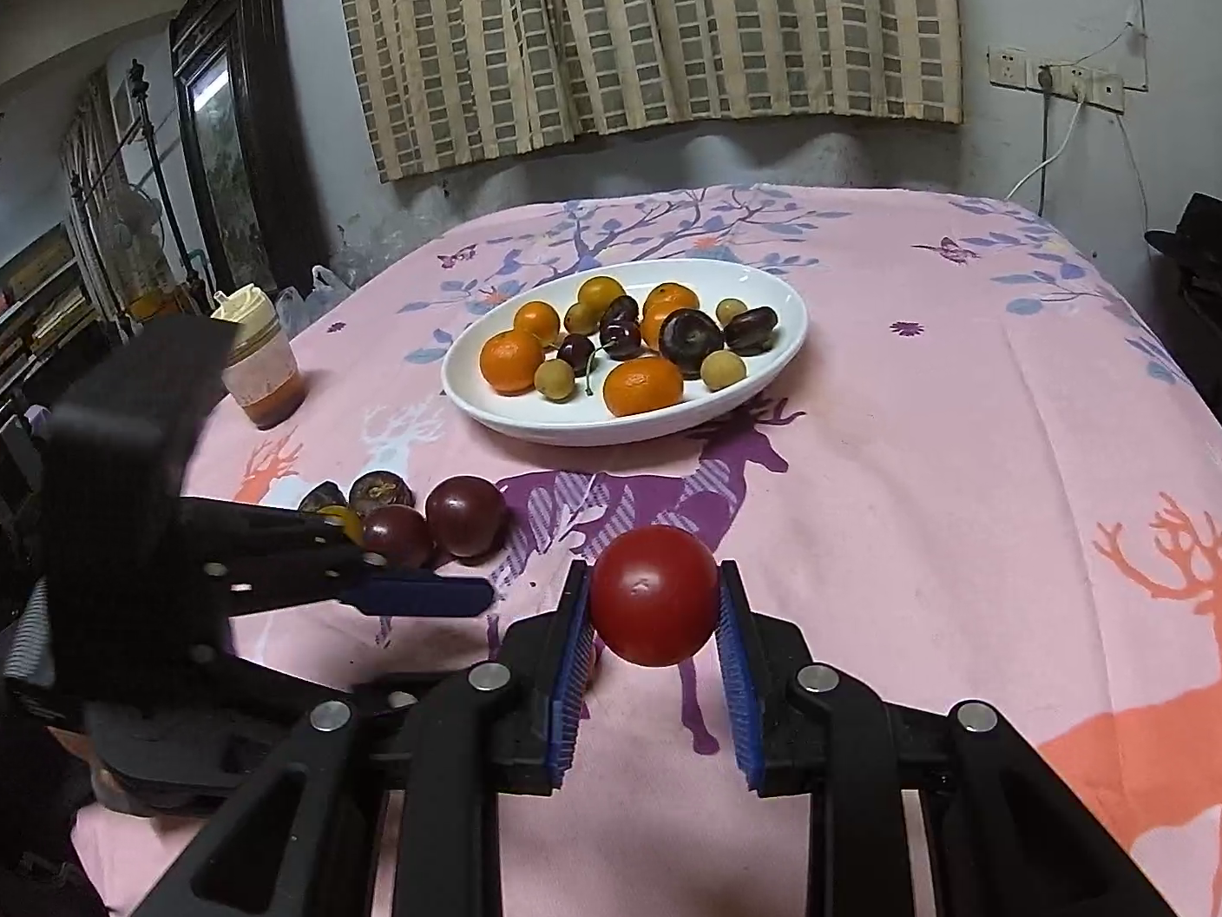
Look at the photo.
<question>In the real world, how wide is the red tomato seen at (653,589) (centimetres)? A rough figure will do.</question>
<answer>3 centimetres</answer>
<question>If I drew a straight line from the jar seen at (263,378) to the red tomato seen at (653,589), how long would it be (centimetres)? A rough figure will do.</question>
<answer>46 centimetres</answer>
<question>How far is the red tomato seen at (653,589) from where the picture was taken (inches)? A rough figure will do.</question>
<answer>4 inches</answer>
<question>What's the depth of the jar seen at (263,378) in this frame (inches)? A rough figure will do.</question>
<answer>15 inches</answer>
